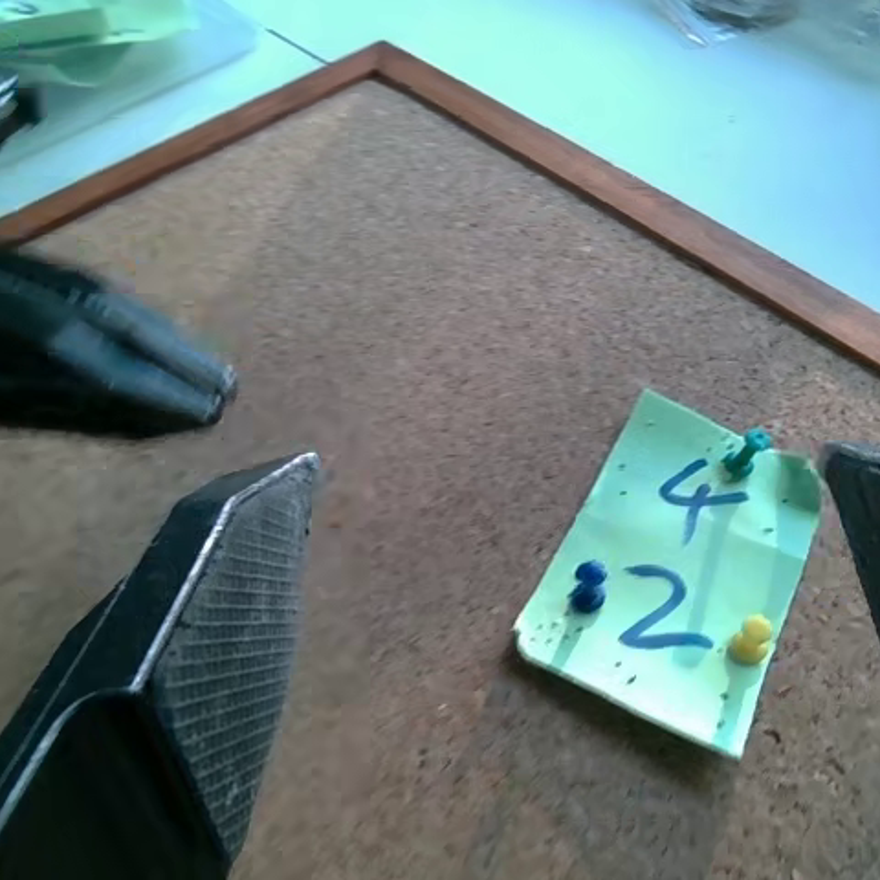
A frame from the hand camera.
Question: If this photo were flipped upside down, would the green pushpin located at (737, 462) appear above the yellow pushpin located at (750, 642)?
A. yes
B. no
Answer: B

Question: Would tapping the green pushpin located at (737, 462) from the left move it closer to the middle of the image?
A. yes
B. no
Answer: B

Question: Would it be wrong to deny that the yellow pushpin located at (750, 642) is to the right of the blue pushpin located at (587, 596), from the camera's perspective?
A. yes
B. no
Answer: A

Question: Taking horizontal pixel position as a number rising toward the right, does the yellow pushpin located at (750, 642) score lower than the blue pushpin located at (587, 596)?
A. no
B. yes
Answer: A

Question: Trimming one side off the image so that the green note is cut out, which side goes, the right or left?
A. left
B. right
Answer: B

